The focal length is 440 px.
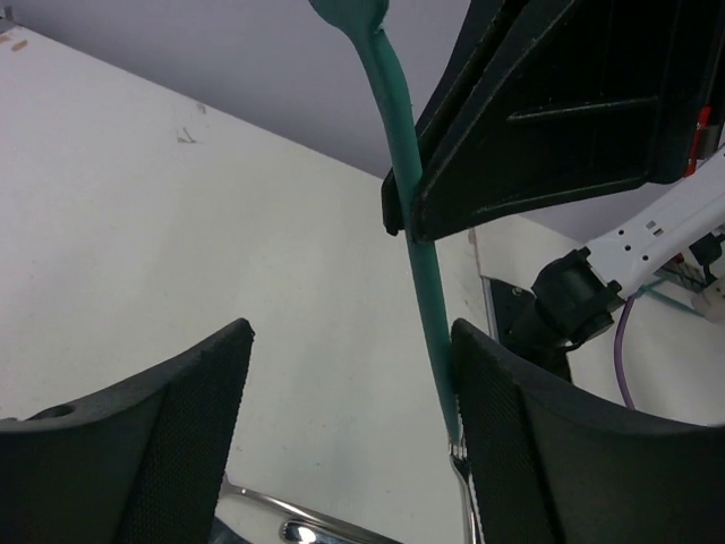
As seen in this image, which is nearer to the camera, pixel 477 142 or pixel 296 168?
pixel 477 142

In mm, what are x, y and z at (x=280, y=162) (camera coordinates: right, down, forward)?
(-125, -158, 618)

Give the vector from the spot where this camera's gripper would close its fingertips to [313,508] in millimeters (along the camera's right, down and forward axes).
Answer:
(-37, 161, 201)

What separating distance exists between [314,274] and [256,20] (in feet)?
1.204

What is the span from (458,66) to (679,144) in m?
0.066

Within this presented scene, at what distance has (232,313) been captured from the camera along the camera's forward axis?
433 millimetres

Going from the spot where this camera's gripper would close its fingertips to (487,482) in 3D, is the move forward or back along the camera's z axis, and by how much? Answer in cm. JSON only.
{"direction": "back", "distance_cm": 7.0}

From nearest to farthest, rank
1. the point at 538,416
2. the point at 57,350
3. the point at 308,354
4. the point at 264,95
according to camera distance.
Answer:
the point at 538,416 < the point at 57,350 < the point at 308,354 < the point at 264,95

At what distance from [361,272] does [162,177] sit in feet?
0.847

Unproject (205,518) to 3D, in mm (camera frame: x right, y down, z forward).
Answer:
(-41, 61, 110)

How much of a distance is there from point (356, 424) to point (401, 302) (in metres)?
0.174

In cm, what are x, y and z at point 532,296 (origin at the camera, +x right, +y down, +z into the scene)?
(23.7, 3.0, 63.9)

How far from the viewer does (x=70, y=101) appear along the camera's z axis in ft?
1.728

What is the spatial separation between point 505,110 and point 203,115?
23.77 inches

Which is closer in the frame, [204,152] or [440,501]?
[440,501]

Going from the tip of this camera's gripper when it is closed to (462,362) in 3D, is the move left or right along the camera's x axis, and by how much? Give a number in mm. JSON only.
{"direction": "right", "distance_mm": 32}

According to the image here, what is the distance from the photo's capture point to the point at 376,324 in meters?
0.500

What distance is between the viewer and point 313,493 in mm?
357

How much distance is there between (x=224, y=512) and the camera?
322 millimetres

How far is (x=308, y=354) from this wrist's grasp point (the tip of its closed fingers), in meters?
0.300

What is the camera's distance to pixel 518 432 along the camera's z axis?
6.5 cm

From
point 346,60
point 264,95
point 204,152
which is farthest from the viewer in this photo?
point 264,95

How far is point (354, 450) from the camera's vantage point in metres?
0.394

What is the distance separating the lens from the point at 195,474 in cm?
10.3

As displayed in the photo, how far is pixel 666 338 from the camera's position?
739mm

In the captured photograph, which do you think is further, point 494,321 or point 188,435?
point 494,321

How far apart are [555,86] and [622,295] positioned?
393 millimetres
